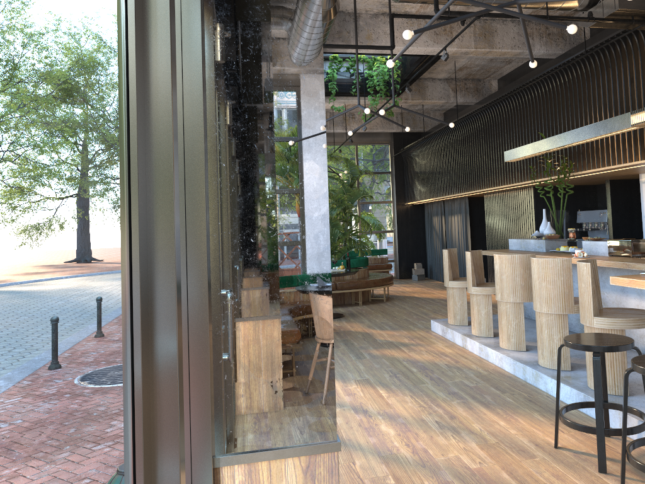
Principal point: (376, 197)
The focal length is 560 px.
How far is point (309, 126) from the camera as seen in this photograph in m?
1.83

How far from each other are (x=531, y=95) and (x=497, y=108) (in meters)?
1.11

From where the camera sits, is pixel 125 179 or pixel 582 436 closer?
pixel 125 179

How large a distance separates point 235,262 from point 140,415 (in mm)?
895

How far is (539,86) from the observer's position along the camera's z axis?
8.16m

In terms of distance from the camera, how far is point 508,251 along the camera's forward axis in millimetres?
7443

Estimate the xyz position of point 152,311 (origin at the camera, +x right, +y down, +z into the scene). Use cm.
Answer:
(-38, 19, 95)

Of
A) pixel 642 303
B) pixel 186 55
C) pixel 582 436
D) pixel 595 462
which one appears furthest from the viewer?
pixel 642 303

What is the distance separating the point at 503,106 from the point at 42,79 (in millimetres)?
9255

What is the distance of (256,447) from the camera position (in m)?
1.73

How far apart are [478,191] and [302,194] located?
889 cm

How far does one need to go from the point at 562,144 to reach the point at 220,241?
220 inches

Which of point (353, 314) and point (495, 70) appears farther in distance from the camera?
point (495, 70)

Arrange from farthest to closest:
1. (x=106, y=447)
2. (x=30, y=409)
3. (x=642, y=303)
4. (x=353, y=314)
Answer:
(x=353, y=314) → (x=642, y=303) → (x=106, y=447) → (x=30, y=409)

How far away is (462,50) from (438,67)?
251 centimetres

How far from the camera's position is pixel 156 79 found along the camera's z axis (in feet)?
3.19

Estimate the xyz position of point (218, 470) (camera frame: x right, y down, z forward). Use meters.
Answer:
(-0.48, 0.83, 1.70)

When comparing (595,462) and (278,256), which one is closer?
(278,256)

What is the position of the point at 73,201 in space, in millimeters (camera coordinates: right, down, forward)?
(-325, 4, 601)

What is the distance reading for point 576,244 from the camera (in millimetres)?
6372

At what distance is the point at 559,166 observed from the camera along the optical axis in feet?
25.6

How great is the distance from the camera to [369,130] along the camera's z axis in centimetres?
1461

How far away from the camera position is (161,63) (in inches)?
38.4
